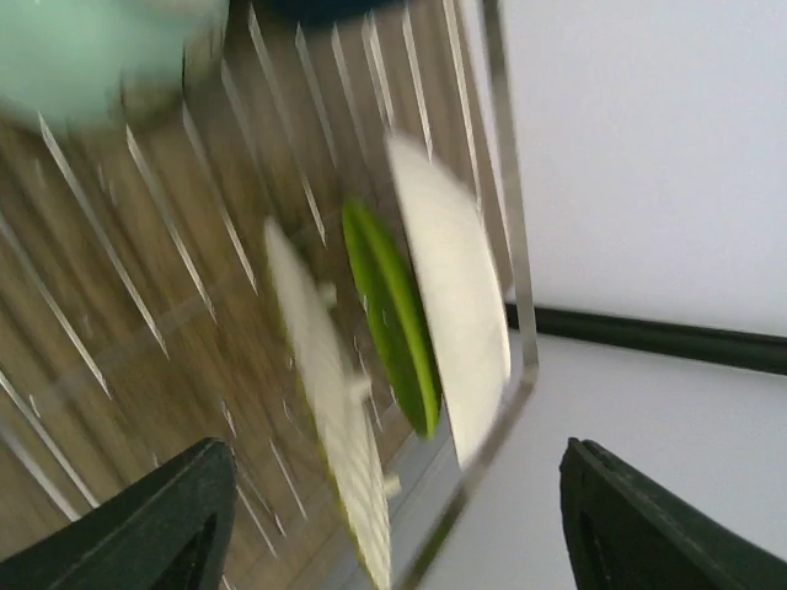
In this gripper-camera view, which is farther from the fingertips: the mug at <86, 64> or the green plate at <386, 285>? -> the mug
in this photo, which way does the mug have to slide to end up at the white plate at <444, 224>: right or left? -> right
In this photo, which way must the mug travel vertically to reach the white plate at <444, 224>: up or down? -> down
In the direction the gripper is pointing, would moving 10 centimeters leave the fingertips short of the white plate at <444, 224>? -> yes
